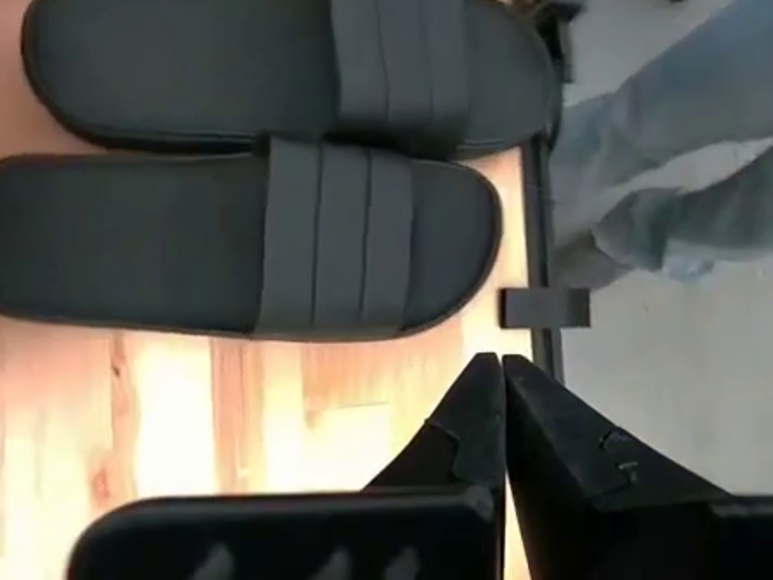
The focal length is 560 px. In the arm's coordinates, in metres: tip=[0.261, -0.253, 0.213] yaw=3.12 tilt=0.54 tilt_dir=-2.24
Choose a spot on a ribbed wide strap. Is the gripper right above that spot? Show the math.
Ribbed wide strap: at (337, 224)
Spot straight below the gripper: (349, 338)
Offset right in the image ≈ -0.009 m
Offset up in the image ≈ 0.054 m
Image right, in the arm's axes = (cos(yaw), sin(yaw)) = (cos(3.12), sin(3.12)) = (-1.000, 0.022)
Image up, in the arm's axes = (-sin(yaw), cos(yaw)) = (-0.022, -1.000)
Move = offset right × image right + offset up × image up = -0.009 × (-1.000, 0.022) + 0.054 × (-0.022, -1.000) = (0.008, -0.054) m
Target = tip + move = (0.261, -0.253) + (0.008, -0.054) = (0.269, -0.307) m
Length of the move = √(0.008² + (-0.054)²) = 0.055 m
Lined up (within 0.02 m)? 0.055 ≥ 0.02, so no
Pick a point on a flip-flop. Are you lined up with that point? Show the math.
Flip-flop: at (308, 242)
Spot straight below the gripper: (349, 338)
Offset right in the image ≈ -0.022 m
Offset up in the image ≈ 0.045 m
Image right, in the arm's axes = (cos(yaw), sin(yaw)) = (cos(3.12), sin(3.12)) = (-1.000, 0.022)
Image up, in the arm's axes = (-sin(yaw), cos(yaw)) = (-0.022, -1.000)
Move = offset right × image right + offset up × image up = -0.022 × (-1.000, 0.022) + 0.045 × (-0.022, -1.000) = (0.021, -0.045) m
Target = tip + move = (0.261, -0.253) + (0.021, -0.045) = (0.282, -0.298) m
Length of the move = √(0.021² + (-0.045)²) = 0.050 m
Lined up (within 0.02 m)? 0.050 ≥ 0.02, so no
